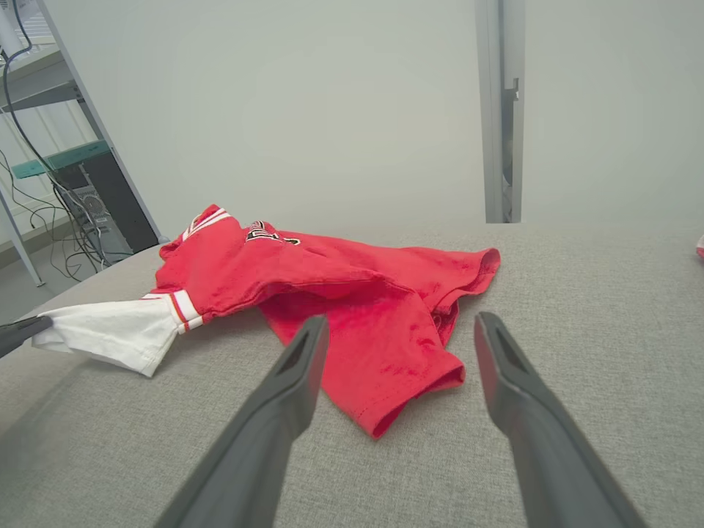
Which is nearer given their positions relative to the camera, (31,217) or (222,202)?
(222,202)

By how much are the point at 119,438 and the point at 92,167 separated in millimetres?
1711

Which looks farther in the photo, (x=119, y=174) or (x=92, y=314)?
(x=119, y=174)

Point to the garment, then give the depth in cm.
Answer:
(339,286), 29.4 cm

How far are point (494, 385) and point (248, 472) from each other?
0.05m

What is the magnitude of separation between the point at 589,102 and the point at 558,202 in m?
0.17

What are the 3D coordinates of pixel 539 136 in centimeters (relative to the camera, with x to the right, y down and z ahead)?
(32.9, -22.5, 61.6)

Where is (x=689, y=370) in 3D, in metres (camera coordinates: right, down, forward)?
(0.193, 0.060, 0.177)

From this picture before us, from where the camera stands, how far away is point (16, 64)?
1033 mm

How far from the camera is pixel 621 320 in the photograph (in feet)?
0.74

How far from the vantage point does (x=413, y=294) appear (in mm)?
259

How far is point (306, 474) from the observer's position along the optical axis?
0.19 metres

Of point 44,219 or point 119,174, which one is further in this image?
point 44,219

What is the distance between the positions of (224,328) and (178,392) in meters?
0.07

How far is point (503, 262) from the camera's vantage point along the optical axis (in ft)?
1.07

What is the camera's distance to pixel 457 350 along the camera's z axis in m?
0.24

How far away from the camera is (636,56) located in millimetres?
504

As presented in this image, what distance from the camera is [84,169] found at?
1.54 meters
